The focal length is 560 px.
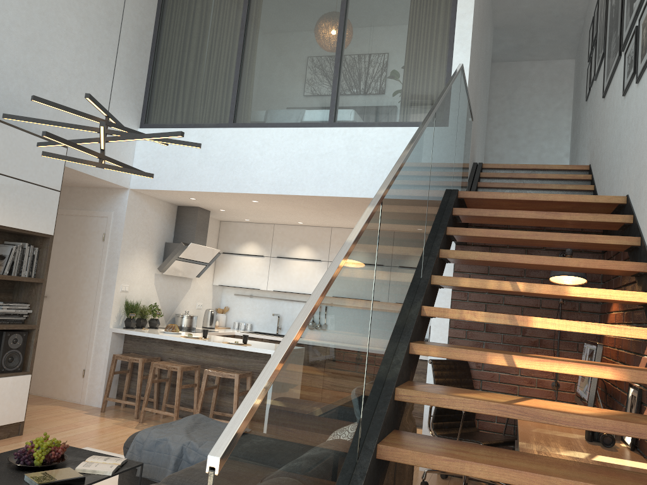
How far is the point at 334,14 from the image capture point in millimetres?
5804

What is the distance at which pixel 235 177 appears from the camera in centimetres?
586

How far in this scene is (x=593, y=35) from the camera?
6323 mm

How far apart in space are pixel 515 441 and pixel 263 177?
11.8 feet

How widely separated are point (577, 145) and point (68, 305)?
263 inches

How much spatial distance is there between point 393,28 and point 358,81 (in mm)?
624

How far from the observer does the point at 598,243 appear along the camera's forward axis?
129 inches

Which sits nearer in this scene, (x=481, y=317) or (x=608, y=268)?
(x=481, y=317)

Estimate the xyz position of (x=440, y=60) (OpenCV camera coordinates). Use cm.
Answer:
(112, -175, 538)

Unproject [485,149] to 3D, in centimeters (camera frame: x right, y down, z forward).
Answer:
(264, -151, 914)

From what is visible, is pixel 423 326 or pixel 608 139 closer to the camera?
pixel 423 326

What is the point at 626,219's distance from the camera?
346 centimetres

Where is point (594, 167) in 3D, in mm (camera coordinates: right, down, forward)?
(2684, -747, 5542)

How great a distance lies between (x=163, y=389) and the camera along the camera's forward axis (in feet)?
19.8

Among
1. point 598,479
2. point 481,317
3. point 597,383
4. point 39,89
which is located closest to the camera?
point 598,479

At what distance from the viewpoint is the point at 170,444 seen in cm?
346

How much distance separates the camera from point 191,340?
576cm

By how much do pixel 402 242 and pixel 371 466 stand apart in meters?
0.95

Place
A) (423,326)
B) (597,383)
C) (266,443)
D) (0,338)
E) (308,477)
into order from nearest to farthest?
(266,443) → (308,477) → (423,326) → (597,383) → (0,338)

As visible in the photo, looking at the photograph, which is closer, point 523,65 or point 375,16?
point 375,16

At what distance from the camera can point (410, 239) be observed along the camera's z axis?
8.62 ft

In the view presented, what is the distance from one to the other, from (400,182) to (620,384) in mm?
2325

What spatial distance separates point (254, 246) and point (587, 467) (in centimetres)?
634
